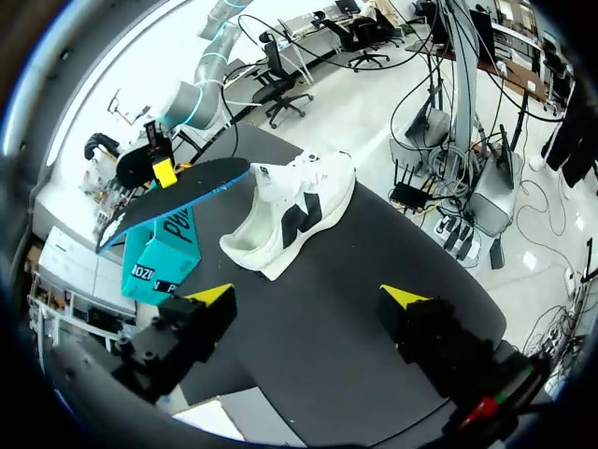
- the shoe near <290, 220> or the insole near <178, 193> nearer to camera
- The insole.
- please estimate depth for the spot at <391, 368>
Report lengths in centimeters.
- 21 centimeters.
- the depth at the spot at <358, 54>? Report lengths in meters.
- 2.55 meters.
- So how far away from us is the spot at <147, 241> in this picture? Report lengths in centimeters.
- 64 centimeters.
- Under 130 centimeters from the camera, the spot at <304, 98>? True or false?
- False.
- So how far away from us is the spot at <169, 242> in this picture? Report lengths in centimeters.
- 41 centimeters.
